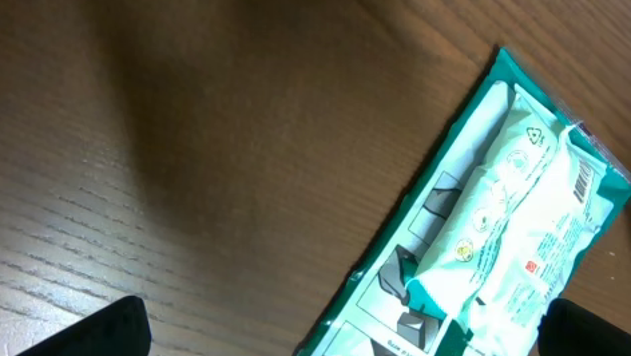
Less than 40 centimetres from the camera: is that where the surface at 234,351 is? Answer yes or no. Yes
How far into the scene is the packet near 497,234, counting from the camera? 22.1 centimetres
From the camera, how far is the surface at 360,75? 22.4 centimetres
What's the camera's distance to the surface at 182,324? 20.5 centimetres
Depth estimate for the surface at 250,240, please. 21.2 centimetres
i need the depth for the surface at 219,42 20.1 centimetres
How far is the surface at 87,196 from the packet near 497,234? 19.5 centimetres
